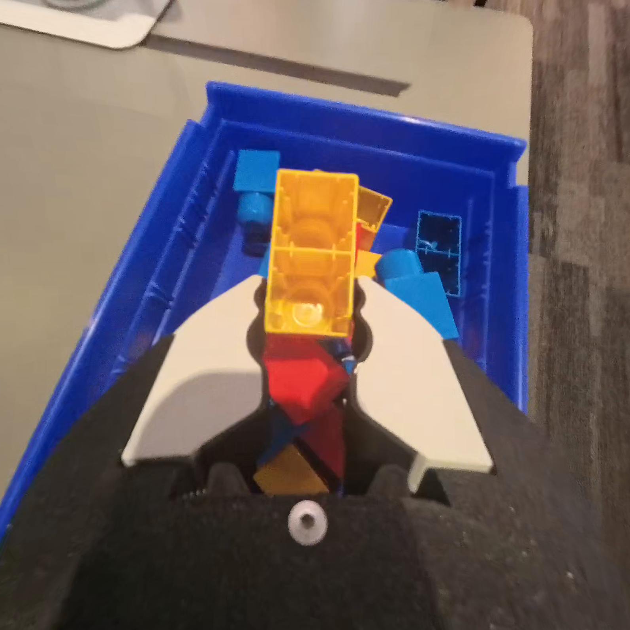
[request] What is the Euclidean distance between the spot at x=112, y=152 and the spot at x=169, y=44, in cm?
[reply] 16.2
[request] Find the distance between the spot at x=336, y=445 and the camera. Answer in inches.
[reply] 8.3
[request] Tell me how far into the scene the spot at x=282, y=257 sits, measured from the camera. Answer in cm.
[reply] 11.7
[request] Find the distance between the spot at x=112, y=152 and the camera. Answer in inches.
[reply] 12.2
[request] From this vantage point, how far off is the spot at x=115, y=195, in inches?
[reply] 11.7
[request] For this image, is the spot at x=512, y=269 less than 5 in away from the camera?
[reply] no
